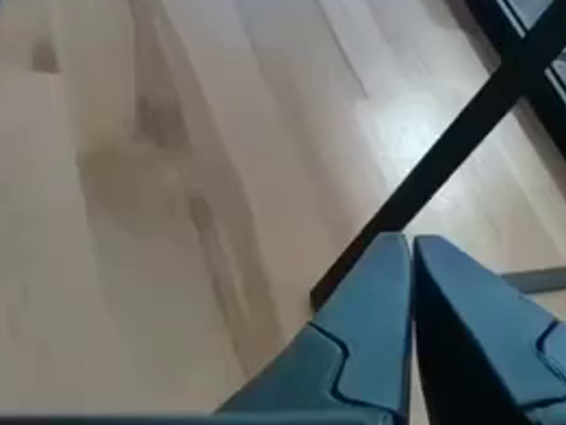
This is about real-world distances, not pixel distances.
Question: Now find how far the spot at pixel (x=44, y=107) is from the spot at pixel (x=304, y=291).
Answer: 11.1 centimeters

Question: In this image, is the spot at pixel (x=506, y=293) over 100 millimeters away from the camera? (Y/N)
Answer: N

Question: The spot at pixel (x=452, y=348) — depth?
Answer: 8.2 centimeters

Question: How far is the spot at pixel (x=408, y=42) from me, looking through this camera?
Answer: 39.2 centimeters

